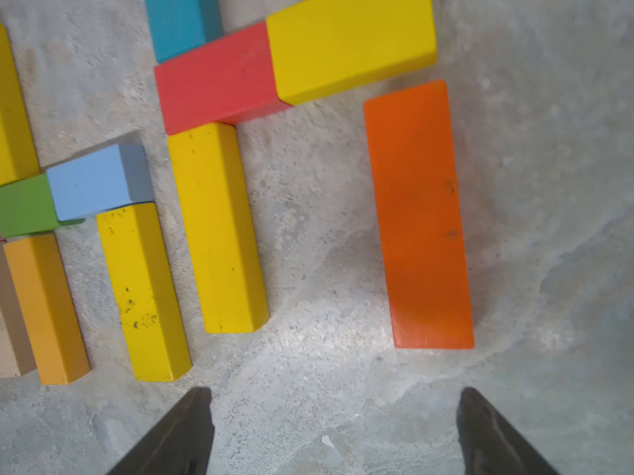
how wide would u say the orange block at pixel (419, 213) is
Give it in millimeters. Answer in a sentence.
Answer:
Edge to edge, the orange block at pixel (419, 213) spans 29 millimeters.
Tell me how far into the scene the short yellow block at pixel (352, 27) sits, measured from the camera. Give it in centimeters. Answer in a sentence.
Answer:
Looking through the camera, the short yellow block at pixel (352, 27) is about 12 centimeters away.
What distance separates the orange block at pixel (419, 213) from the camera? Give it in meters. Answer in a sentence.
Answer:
The camera sees the orange block at pixel (419, 213) at a depth of 0.11 meters.
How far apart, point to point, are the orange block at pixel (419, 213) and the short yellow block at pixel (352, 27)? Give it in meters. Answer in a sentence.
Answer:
distance from the orange block at pixel (419, 213) to the short yellow block at pixel (352, 27) is roughly 0.07 meters
